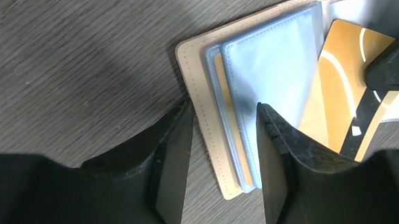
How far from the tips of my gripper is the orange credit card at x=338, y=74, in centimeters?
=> 7.7
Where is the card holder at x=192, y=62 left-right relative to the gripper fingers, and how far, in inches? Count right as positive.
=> -0.5
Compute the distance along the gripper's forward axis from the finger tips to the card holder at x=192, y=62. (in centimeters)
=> 1.4
